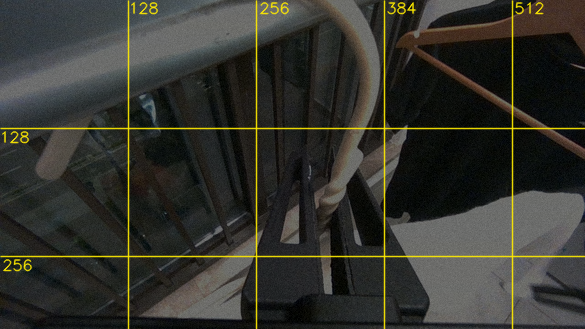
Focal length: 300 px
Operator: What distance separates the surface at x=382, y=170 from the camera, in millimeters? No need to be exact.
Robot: 1402 millimetres
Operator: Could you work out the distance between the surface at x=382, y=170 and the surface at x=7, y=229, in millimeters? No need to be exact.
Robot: 1286 millimetres
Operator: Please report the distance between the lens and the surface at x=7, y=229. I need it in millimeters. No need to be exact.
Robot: 571 millimetres
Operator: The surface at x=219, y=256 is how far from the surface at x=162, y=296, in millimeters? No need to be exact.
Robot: 233 millimetres
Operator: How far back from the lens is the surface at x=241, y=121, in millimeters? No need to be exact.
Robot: 795 millimetres
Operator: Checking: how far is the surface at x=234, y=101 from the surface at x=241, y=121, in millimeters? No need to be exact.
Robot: 63 millimetres
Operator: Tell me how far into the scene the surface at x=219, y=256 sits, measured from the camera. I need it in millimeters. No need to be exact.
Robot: 1125 millimetres
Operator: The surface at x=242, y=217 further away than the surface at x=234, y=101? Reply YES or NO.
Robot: YES
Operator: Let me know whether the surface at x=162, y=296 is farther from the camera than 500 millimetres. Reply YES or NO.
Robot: YES
